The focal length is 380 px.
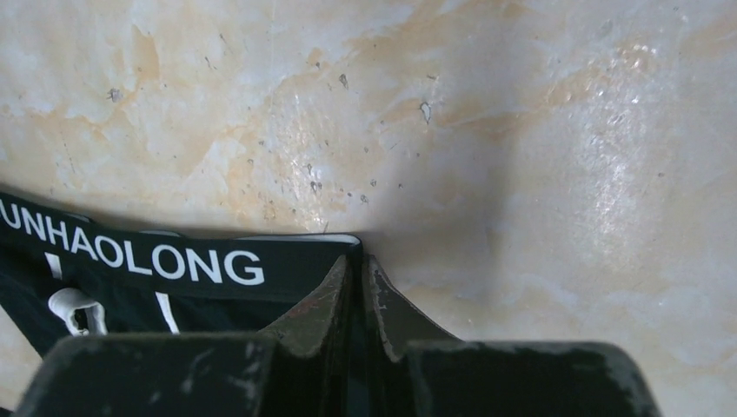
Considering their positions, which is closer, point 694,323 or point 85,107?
point 694,323

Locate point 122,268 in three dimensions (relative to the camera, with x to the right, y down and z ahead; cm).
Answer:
(-12.6, 2.9, 19.0)

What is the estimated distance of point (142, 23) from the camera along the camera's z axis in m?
0.147

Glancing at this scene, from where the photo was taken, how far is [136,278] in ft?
0.617

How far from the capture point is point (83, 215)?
0.672 ft

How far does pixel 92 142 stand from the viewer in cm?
18.2

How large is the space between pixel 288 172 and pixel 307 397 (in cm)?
10.9

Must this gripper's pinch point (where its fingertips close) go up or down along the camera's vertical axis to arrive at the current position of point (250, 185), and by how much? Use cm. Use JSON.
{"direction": "up", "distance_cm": 3.1}

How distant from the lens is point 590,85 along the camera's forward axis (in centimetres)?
10.4

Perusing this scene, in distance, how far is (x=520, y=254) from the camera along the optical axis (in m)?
0.128

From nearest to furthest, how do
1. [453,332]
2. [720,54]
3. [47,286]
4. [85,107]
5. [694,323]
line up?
[720,54]
[694,323]
[453,332]
[85,107]
[47,286]

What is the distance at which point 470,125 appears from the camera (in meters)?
0.119

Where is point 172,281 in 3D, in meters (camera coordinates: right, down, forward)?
(-0.095, 0.034, 0.180)

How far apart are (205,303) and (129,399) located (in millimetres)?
163

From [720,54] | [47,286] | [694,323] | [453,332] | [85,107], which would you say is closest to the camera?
[720,54]

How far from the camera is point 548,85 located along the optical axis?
0.107 metres

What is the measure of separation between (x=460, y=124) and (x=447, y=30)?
28mm

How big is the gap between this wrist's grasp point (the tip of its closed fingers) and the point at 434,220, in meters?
0.035

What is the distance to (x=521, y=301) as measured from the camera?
0.441 feet

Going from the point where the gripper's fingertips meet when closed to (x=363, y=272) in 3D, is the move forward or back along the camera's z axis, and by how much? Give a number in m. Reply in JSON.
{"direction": "back", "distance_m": 0.022}

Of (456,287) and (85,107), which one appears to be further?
(85,107)

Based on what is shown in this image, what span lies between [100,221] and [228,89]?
0.392 feet

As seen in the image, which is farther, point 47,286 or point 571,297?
point 47,286

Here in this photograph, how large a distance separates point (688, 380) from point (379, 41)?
15.1 centimetres

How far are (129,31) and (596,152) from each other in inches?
7.02

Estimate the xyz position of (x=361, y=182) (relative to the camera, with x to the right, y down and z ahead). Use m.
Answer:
(-0.003, -0.010, 0.139)

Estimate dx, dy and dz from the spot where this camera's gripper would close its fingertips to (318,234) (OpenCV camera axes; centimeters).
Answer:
(-1.7, -1.1, 0.5)
